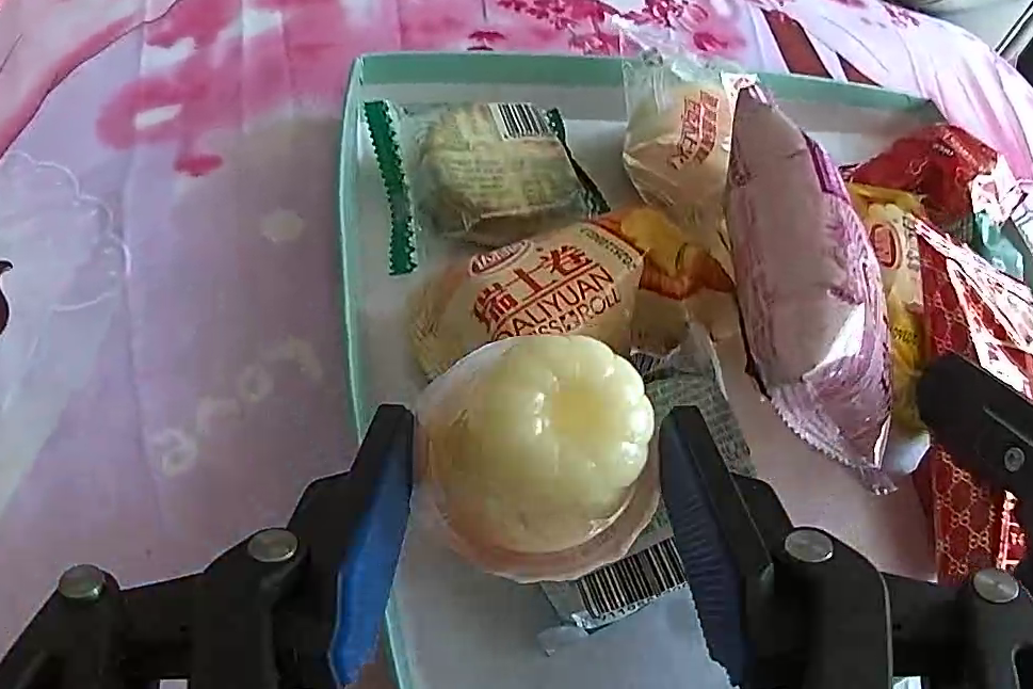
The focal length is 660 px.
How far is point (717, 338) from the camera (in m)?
0.176
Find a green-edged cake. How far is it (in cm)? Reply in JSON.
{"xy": [494, 163], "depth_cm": 20.4}
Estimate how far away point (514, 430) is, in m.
0.091
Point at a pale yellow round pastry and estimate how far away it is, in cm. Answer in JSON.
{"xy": [536, 451], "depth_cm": 9.0}
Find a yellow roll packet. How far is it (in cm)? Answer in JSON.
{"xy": [536, 302], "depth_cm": 15.6}
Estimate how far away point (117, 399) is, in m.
0.158
